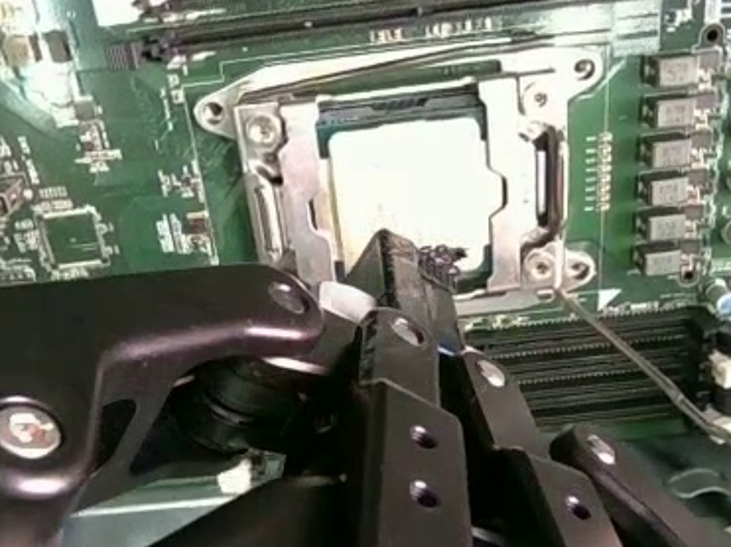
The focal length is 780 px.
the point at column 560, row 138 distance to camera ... 0.20 m
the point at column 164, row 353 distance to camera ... 0.09 m
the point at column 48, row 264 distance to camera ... 0.22 m
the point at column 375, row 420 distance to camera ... 0.09 m
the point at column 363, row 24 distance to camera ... 0.19 m
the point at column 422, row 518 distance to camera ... 0.08 m
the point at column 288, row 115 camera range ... 0.20 m
